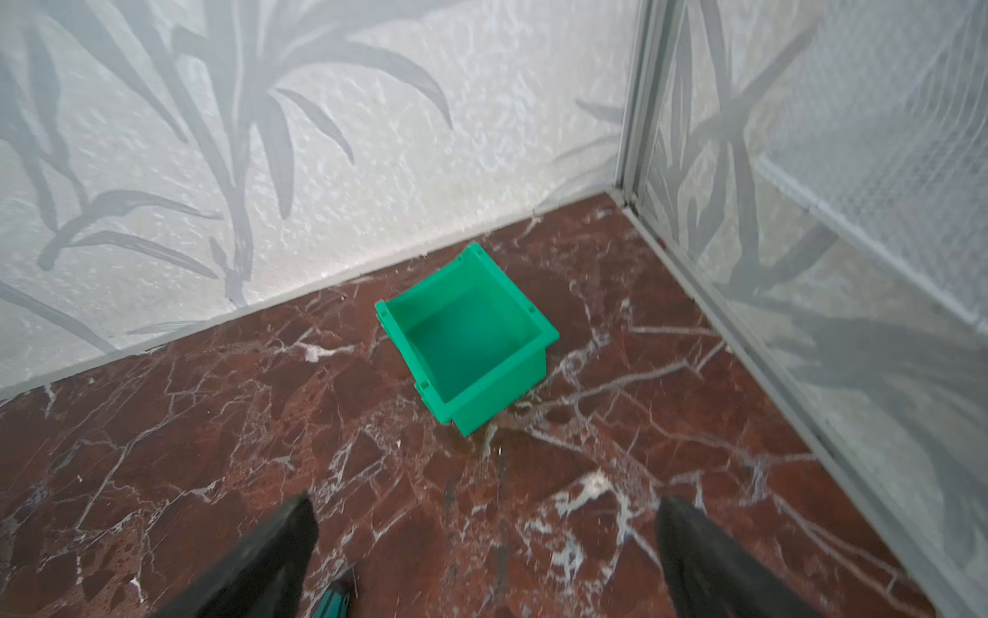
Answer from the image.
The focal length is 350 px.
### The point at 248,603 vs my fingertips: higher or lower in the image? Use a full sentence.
In the image, the point at 248,603 appears lower than the fingertips.

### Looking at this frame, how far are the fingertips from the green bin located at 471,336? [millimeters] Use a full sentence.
The distance from the fingertips to the green bin located at 471,336 is 310 mm.

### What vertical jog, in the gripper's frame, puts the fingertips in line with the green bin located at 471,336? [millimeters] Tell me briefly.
The gripper should go 120 mm down.

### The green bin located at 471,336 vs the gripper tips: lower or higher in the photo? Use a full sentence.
In the photo, the green bin located at 471,336 appears higher than the gripper tips.

